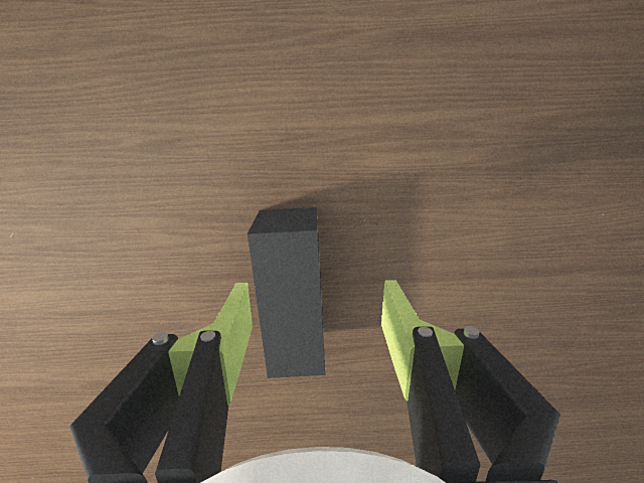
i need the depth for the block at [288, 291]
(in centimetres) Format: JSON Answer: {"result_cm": 20}
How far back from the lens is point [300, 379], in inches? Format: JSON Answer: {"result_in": 11}
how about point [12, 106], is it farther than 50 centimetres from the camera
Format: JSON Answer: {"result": false}
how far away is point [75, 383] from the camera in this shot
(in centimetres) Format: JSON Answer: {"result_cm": 28}
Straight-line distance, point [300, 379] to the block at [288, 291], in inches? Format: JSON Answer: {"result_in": 5}
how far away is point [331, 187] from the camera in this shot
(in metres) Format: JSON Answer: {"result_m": 0.22}
